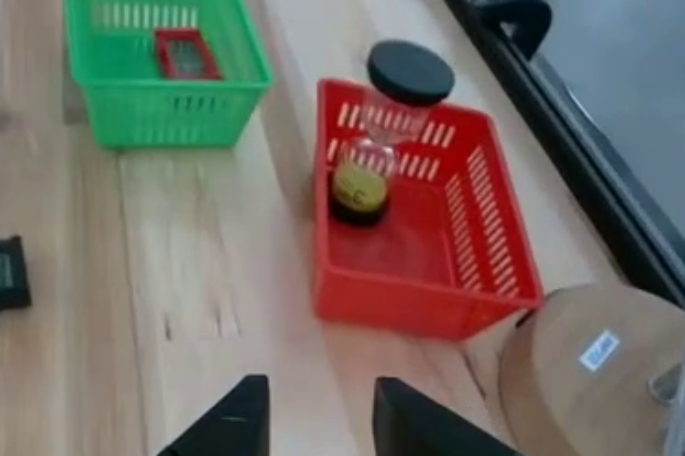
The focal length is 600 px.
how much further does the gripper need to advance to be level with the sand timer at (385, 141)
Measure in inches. The sand timer at (385, 141): 10.0 inches.
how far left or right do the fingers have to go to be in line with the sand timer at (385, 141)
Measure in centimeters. Around 5.7 centimeters right.
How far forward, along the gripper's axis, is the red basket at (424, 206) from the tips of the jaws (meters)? Roughly 0.297 meters ahead of the tips.
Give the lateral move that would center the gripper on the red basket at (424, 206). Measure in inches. It comes to 3.7 inches right.
